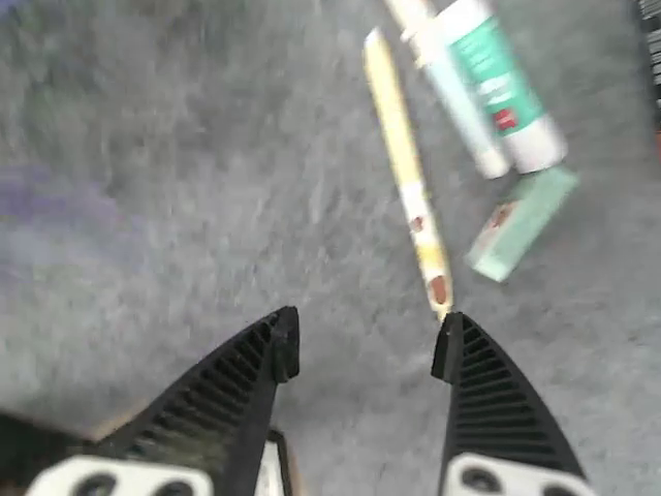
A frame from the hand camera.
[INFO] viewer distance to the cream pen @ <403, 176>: 22.6 cm
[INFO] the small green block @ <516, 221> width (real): 2.3 cm
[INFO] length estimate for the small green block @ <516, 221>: 6.1 cm
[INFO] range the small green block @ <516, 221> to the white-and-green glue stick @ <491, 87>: 6.3 cm
